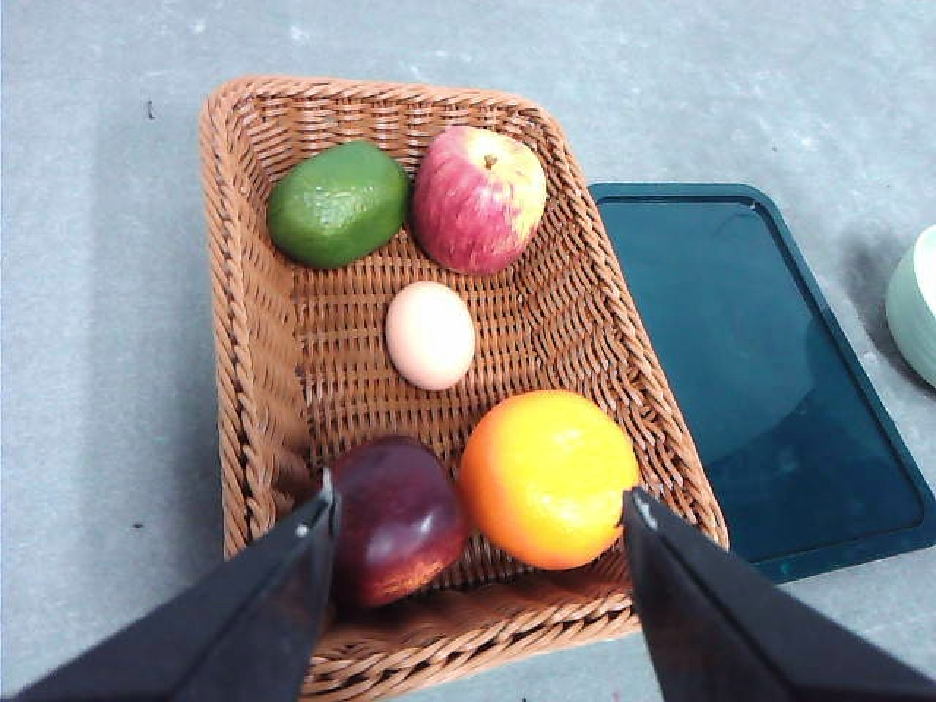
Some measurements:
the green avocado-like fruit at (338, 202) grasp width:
5 centimeters
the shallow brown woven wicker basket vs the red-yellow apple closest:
the shallow brown woven wicker basket
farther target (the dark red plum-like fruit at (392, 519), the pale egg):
the pale egg
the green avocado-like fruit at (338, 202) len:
8 centimeters
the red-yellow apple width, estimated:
7 centimeters
